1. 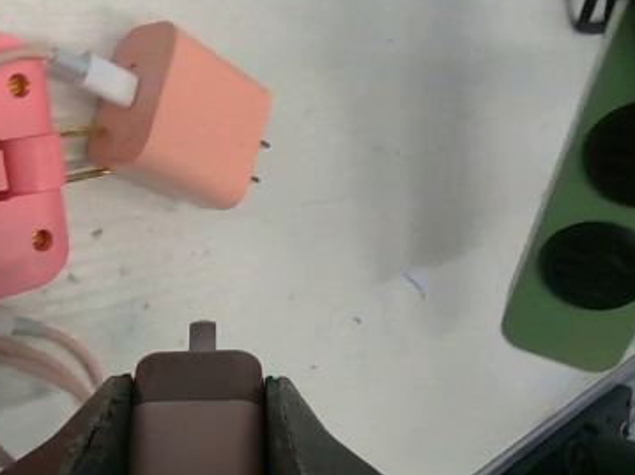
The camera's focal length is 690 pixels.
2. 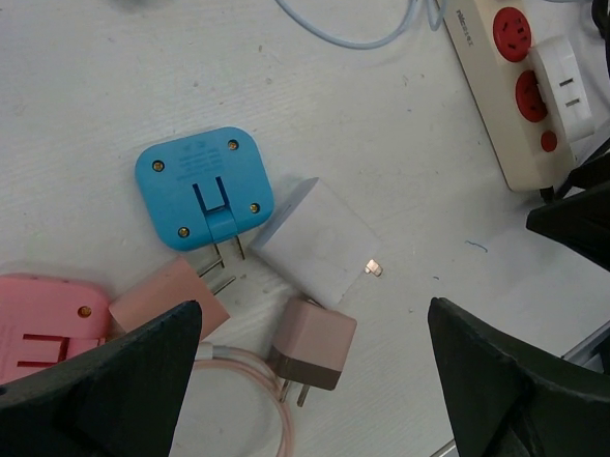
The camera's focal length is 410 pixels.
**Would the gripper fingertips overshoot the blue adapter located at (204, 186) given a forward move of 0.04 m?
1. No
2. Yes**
1

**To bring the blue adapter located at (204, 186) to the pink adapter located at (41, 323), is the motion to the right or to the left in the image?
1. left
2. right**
1

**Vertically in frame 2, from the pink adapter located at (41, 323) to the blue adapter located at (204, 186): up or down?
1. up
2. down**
1

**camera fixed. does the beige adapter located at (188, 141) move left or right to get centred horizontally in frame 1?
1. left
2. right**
2

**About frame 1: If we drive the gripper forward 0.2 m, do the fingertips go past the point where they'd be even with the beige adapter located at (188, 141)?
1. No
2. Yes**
2

